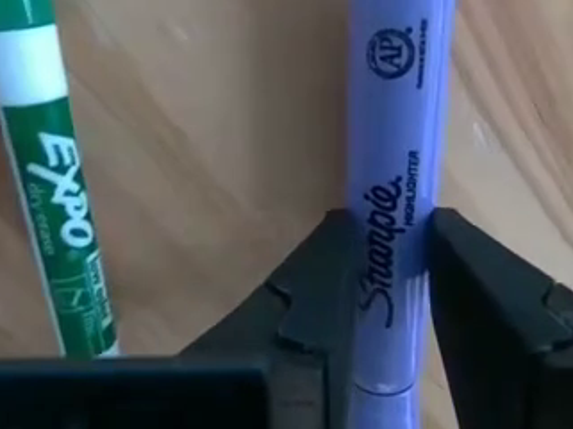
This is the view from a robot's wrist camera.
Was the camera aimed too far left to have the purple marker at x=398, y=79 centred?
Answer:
Yes.
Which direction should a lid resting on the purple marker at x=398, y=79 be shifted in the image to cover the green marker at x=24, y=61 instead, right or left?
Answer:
Left.
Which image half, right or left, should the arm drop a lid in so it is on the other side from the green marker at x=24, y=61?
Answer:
Right.
